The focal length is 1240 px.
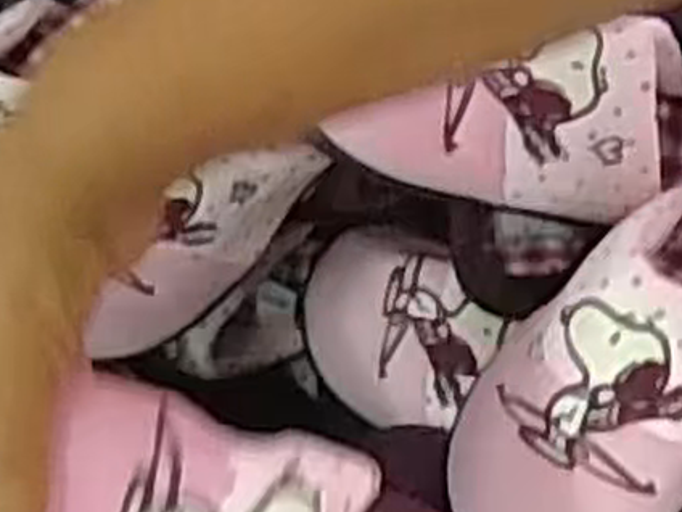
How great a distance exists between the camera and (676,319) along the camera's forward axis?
44.5 cm

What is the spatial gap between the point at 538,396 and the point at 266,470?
135 mm

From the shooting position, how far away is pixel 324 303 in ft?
2.046

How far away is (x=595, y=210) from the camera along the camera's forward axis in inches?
20.60

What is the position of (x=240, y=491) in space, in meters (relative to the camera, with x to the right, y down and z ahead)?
(-0.031, 0.072, 0.378)

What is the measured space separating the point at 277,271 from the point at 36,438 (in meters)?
0.342

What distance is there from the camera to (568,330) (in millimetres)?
468

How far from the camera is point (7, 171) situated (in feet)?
1.049

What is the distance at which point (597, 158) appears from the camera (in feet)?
1.642

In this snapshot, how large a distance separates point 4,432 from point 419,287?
0.968 ft

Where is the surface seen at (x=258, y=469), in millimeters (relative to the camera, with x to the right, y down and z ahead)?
(-26, 66, 383)

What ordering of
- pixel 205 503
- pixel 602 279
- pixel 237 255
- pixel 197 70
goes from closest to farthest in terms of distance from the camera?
1. pixel 197 70
2. pixel 205 503
3. pixel 602 279
4. pixel 237 255

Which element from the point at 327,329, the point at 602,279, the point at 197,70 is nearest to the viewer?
the point at 197,70

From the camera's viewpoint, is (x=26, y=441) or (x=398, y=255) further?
(x=398, y=255)

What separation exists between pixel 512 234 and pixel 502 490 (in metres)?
0.123

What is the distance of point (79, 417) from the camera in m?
0.364

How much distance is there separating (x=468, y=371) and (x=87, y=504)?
26.3 cm

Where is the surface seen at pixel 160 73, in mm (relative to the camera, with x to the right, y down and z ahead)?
(-44, -45, 302)

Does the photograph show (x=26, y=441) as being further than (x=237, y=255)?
No

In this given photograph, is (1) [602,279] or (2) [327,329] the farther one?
(2) [327,329]

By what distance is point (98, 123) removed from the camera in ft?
1.015

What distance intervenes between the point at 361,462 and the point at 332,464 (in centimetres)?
1.8

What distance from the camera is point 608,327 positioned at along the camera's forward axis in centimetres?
45.6
